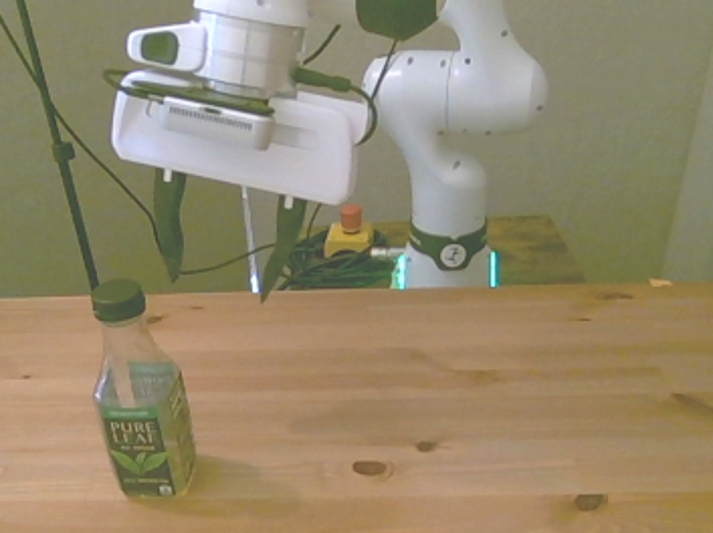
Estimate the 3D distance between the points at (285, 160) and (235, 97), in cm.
6.0
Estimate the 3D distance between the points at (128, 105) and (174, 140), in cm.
4.5
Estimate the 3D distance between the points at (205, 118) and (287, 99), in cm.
7.0
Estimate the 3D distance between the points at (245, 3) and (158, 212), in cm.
19.0
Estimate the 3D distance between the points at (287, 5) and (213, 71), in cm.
7.2
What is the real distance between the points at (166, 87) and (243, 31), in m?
0.085
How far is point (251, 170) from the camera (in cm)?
63.8
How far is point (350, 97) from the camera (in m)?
0.615
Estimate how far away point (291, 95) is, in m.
0.612
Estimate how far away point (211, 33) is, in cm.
58.0
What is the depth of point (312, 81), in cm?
61.4
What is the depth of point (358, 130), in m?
0.623
